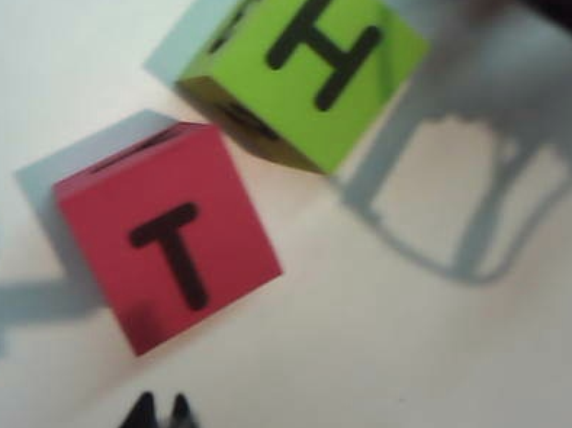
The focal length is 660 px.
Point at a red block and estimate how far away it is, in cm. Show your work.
Pixel: (166, 228)
Edges: (94, 271), (246, 195)
Apparent size = √((246 - 94)² + (271 - 195)²) = 170 px
Physical size ≈ 4.8 cm
Distance = focal length · physical size / apparent size = 660 · 4.8 / 170 = 18.6 cm
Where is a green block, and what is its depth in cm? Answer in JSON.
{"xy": [305, 61], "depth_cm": 19.5}
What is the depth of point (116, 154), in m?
0.227
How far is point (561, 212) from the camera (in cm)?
28.5
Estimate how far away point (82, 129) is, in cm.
22.8
